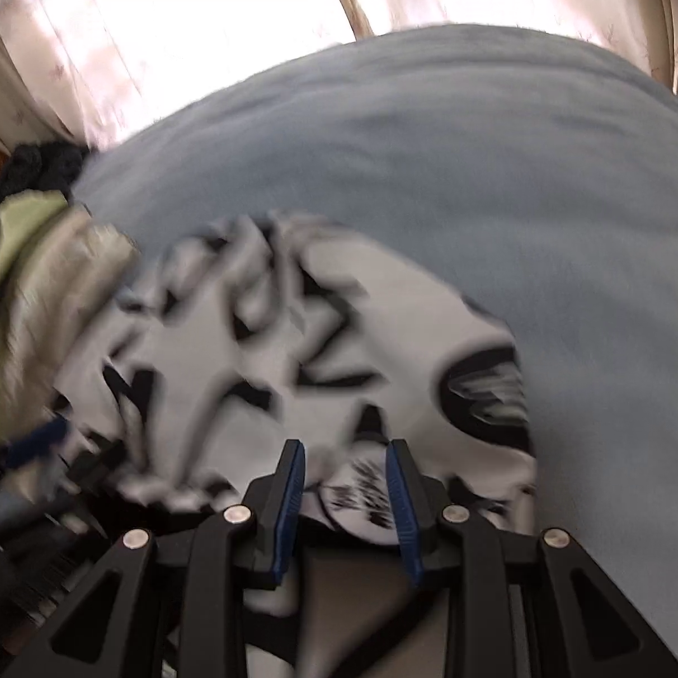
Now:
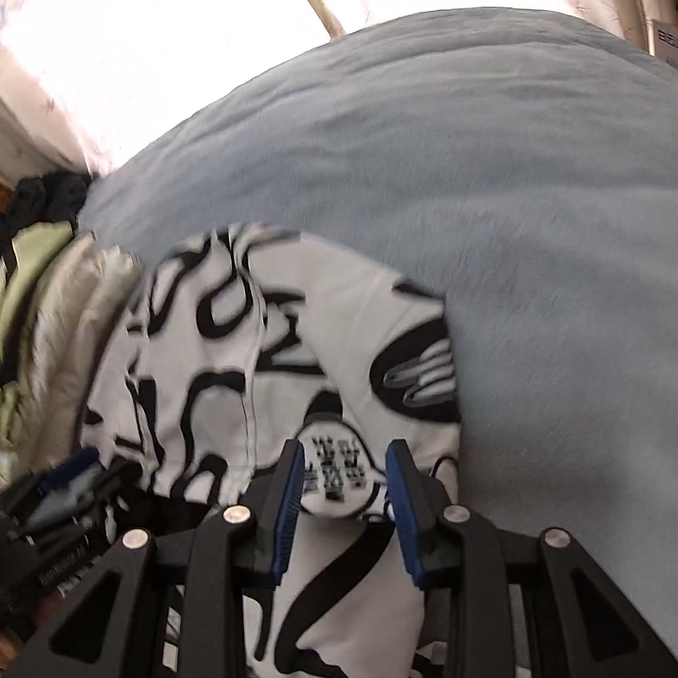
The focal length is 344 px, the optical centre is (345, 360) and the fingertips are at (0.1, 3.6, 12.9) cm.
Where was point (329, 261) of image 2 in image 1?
[385, 266]
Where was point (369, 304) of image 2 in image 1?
[430, 317]
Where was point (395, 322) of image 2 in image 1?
[459, 340]
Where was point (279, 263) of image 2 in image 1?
[328, 260]
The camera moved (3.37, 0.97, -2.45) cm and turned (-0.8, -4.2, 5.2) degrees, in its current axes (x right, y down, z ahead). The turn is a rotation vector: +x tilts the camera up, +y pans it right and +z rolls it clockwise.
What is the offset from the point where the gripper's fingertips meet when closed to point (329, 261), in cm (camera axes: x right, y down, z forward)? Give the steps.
Same point in image 1: (385, 266)
Lens distortion: small
With the camera's turn undone = (385, 266) rotated by (0.8, 4.2, -5.2) degrees = (402, 255)
Disparity in x = 402 - 329 = 73 px
Pixels from centre = 402 - 345 = 57 px
Depth = (focal length * move right - pixels from centre * move ahead) / disparity = (344 * 3.37 - 57 * (-2.45)) / 73 = (1159.28 - (-139.65)) / 73 = 1298.93 / 73 = 17.8 cm
Right of the camera ~ -0.8 cm
Down from the camera ~ -5.3 cm
From the fingertips = (right, down, depth) - fingertips = (-0.8, -5.3, 17.8) - (0.1, 3.6, 12.9) = (-0.9, -8.9, 4.9) cm
Between the fingers? no
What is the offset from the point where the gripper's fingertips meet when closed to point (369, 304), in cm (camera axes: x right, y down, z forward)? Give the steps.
Same point in image 1: (430, 317)
Lens distortion: small
With the camera's turn undone = (430, 317) rotated by (0.8, 4.2, -5.2) degrees = (453, 302)
Disparity in x = 453 - 369 = 84 px
Pixels from centre = 453 - 345 = 108 px
Depth = (focal length * move right - pixels from centre * move ahead) / disparity = (344 * 3.37 - 108 * (-2.45)) / 84 = (1159.28 - (-264.6)) / 84 = 1423.88 / 84 = 17.0 cm
Right of the camera = (x - centre x) * depth / focal length = (369 - 345) * 17.0 / 344 = 1.2 cm
Down from the camera = (y - centre y) * depth / focal length = (304 - 360) * 17.0 / 344 = -2.8 cm
From the fingertips = (right, down, depth) - fingertips = (1.2, -2.8, 17.0) - (0.1, 3.6, 12.9) = (1.1, -6.4, 4.1) cm
Between the fingers? no
